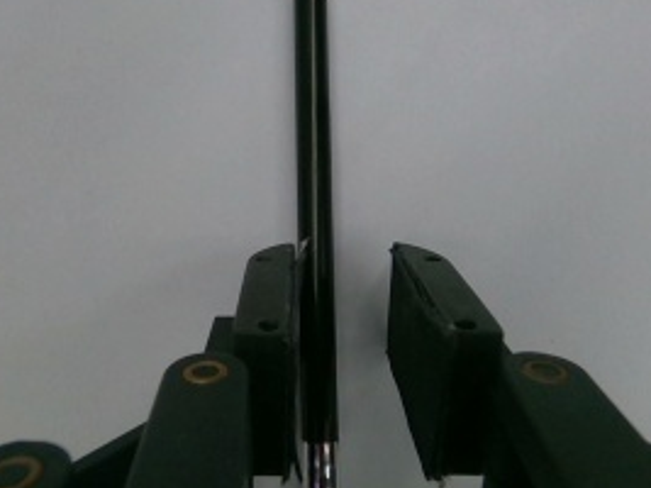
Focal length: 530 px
Is the spot at pixel (x=130, y=367) or the spot at pixel (x=530, y=364) the nearer one? Tell me briefly.

Looks like the spot at pixel (x=530, y=364).

Which sits further from the lens, the spot at pixel (x=430, y=228) or the spot at pixel (x=227, y=352)? Answer in a sentence.

The spot at pixel (x=430, y=228) is the more distant one.

How far from the camera would you say the spot at pixel (x=620, y=147) is? Tell me briefly.

Roughly 12.5 cm from the viewpoint.

